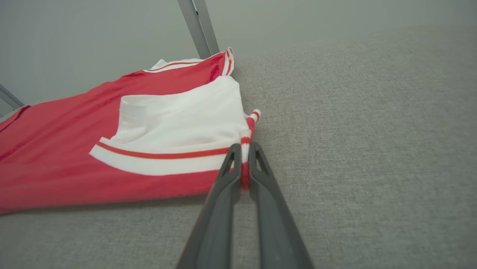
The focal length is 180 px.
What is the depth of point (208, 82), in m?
0.222
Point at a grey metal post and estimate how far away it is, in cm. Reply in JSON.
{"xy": [199, 25], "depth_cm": 55.4}
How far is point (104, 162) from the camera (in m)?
0.148
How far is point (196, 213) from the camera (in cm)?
12.2
